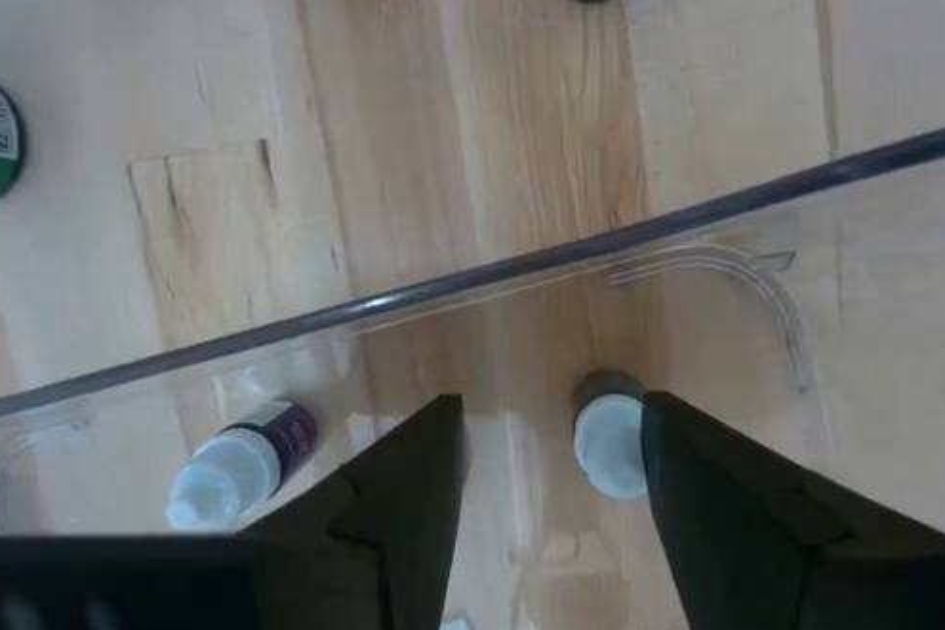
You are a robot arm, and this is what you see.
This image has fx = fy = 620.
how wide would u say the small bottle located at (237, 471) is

1.7 cm.

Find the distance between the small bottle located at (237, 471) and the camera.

12.6 cm.

